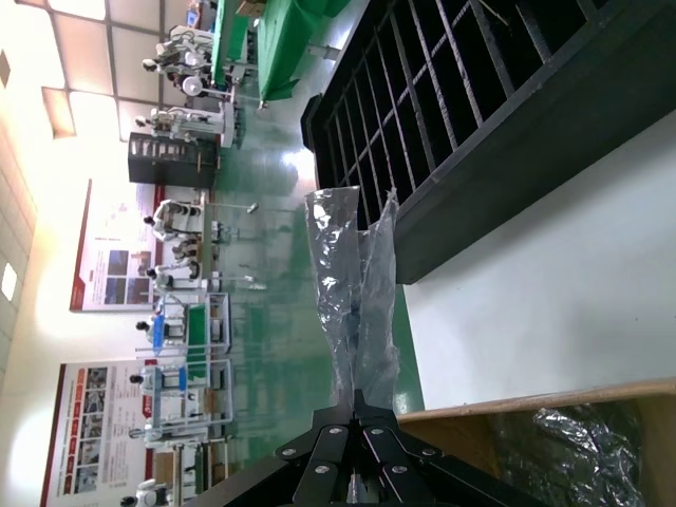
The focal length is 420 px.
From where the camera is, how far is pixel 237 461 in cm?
567.2

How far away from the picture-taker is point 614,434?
0.36m

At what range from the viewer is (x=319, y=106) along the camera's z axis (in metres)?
0.71

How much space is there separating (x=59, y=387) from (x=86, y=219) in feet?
9.33

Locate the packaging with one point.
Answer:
[353,274]

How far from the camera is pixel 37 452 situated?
19.214ft

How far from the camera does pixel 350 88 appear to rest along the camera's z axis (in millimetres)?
658

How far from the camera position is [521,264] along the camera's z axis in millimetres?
491

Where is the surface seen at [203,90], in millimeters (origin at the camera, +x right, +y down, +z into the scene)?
(-1975, -2415, 6179)

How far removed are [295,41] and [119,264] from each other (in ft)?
21.72

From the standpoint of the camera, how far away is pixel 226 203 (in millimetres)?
7305

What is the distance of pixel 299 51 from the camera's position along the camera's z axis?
1709 millimetres

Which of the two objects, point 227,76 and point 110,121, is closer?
point 227,76

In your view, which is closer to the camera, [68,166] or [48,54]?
[48,54]

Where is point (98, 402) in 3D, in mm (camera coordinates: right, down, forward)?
(-3639, 2331, 6317)

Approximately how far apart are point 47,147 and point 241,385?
571.7 centimetres

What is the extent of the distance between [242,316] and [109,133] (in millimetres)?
4740

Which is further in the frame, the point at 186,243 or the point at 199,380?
the point at 199,380
